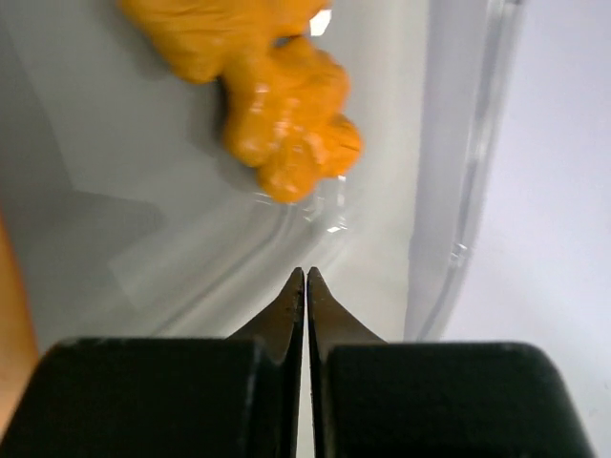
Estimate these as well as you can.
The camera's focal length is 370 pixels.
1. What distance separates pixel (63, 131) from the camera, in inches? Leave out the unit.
4.3
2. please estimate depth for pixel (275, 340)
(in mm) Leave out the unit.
80
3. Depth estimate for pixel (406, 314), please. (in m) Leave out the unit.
0.479
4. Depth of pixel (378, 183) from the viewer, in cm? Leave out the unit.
30.1
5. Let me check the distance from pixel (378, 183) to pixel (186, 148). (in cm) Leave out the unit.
18.8
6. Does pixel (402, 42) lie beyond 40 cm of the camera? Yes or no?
No.
